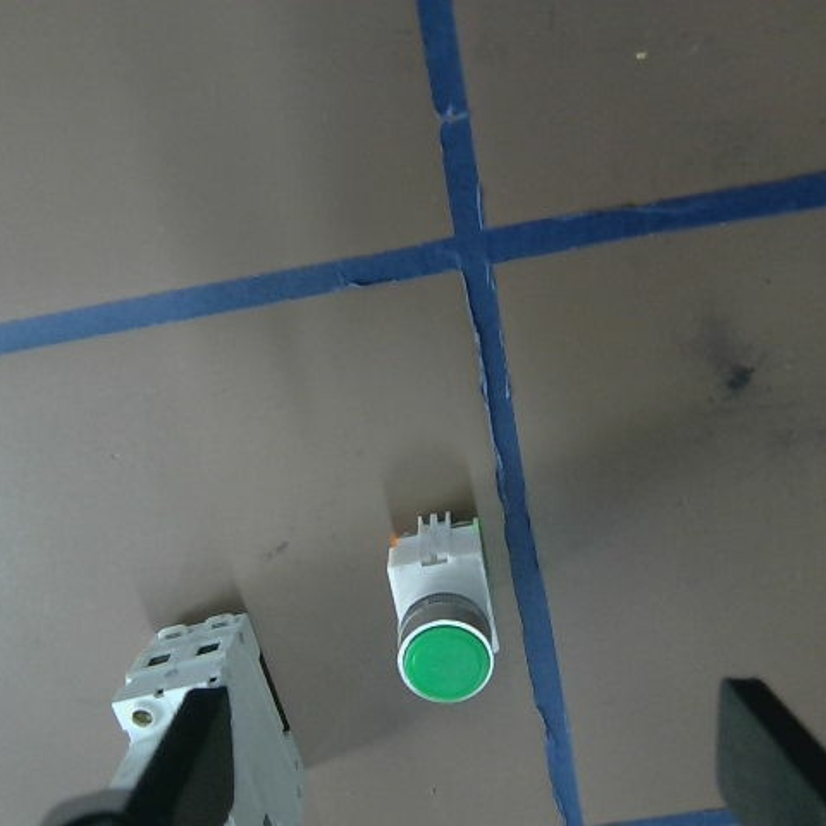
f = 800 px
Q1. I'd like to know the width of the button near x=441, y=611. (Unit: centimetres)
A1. 3.0 centimetres.

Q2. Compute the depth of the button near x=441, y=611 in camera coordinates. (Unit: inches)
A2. 8.9 inches.

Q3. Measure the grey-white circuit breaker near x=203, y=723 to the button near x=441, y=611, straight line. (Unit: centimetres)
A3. 10.5 centimetres.

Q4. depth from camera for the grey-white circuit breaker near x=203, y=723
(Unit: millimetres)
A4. 129 millimetres.

